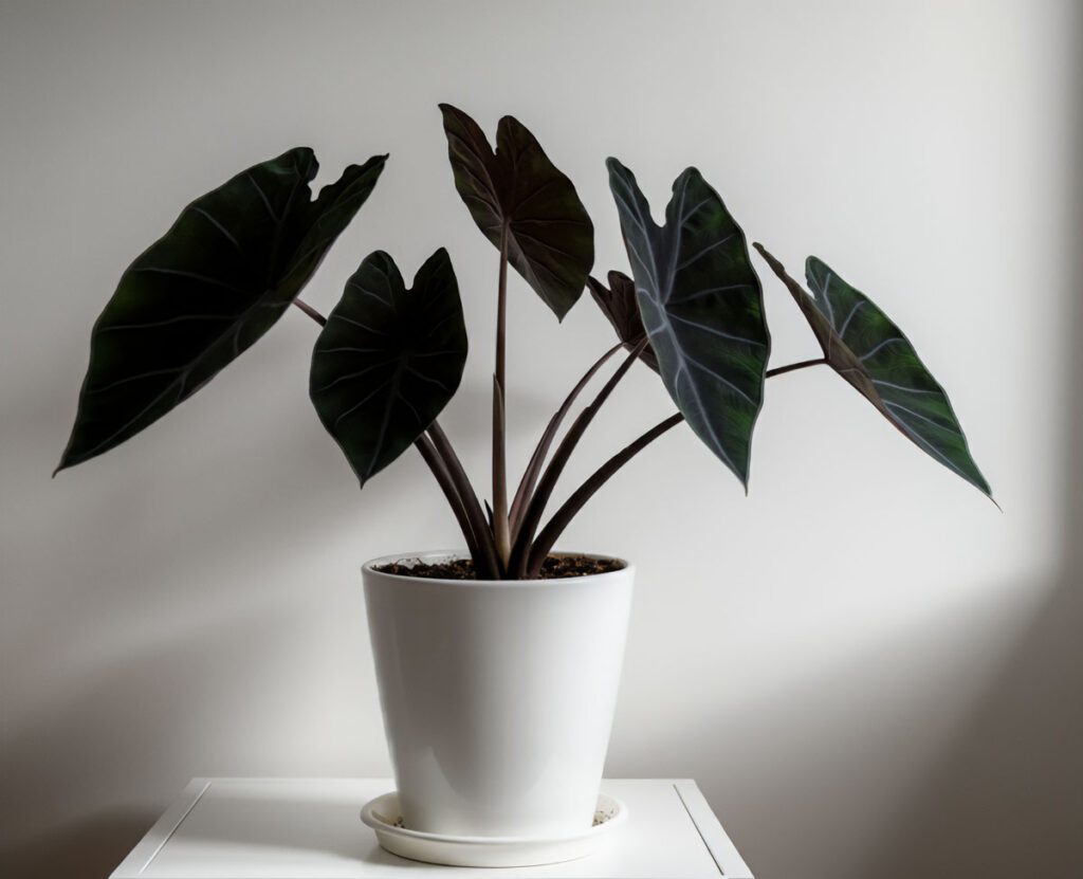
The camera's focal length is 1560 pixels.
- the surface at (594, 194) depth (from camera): 106.7 centimetres.
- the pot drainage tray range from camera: 86.6 centimetres.
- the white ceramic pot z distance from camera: 85.9 centimetres.
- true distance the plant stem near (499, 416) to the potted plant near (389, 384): 12.4 centimetres.
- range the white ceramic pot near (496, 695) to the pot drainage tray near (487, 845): 8.5 centimetres.
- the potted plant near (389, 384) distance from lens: 79.0 centimetres.
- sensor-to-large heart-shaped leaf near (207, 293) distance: 79.3 centimetres.
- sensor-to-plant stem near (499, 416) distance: 90.1 centimetres.
